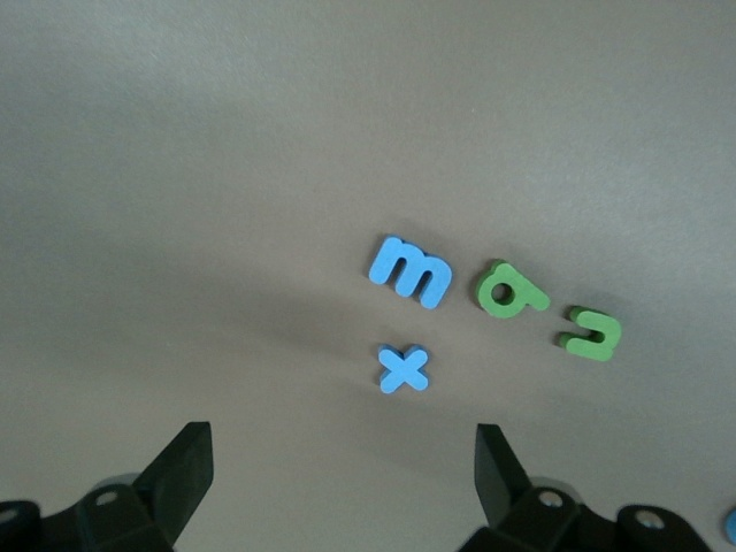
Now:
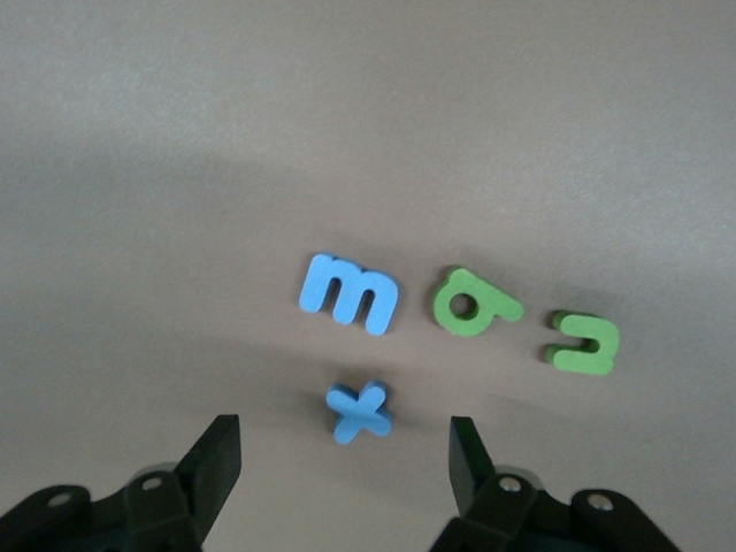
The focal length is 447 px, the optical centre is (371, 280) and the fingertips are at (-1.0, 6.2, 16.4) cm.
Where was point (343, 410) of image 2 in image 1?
[391, 366]
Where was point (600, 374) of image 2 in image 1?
[601, 360]
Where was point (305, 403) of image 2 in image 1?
[358, 356]
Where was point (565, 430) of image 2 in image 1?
[564, 402]
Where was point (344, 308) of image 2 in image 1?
[405, 284]
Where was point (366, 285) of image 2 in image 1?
[426, 267]
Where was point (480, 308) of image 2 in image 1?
[515, 297]
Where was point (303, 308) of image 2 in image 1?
[371, 280]
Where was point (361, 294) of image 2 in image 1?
[421, 274]
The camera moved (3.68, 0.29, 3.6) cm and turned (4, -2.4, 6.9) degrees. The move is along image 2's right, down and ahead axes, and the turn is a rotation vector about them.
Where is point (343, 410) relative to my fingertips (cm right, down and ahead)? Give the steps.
Same point in image 1: (391, 366)
Lens distortion: small
With the camera's turn undone = (391, 366) rotated by (-4, 2.4, -6.9) degrees = (423, 395)
Shift in x = 423 − 343 = 80 px
Pixels from centre = 423 − 371 = 52 px
Depth = (focal length × move right − pixels from centre × move ahead) ÷ shift = (447 × 3.68 − 52 × 3.6) ÷ 80 = (1644.96 − 187.2) ÷ 80 = 1457.76 ÷ 80 = 18.2 cm
Right of the camera = (x − centre x) × depth ÷ focal length = (343 − 371) × 18.2 ÷ 447 = -1.1 cm
Down from the camera = (y − centre y) × depth ÷ focal length = (410 − 280) × 18.2 ÷ 447 = 5.3 cm
Offset = (right, down, depth) − fingertips = (-1.1, 5.3, 18.2) − (-1.0, 6.2, 16.4) = (-0.1, -0.9, 1.8) cm
Is that point where the fingertips would close? no
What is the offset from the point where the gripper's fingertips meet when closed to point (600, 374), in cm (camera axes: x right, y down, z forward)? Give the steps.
Same point in image 1: (601, 360)
Lens distortion: small
With the camera's turn undone = (601, 360) rotated by (-4, 2.4, -6.9) degrees = (639, 364)
Shift in x = 639 − 600 = 39 px
Pixels from centre = 639 − 371 = 268 px
Depth = (focal length × move right − pixels from centre × move ahead) ÷ shift = (447 × 3.68 − 268 × 3.6) ÷ 39 = (1644.96 − 964.8) ÷ 39 = 680.16 ÷ 39 = 17.4 cm
Right of the camera ≈ 9.1 cm
Down from the camera ≈ 3.7 cm
Offset = (right, down, depth) − fingertips = (9.1, 3.7, 17.4) − (-1.0, 6.2, 16.4) = (10.1, -2.5, 1.0) cm
Is that point where the fingertips would close? no
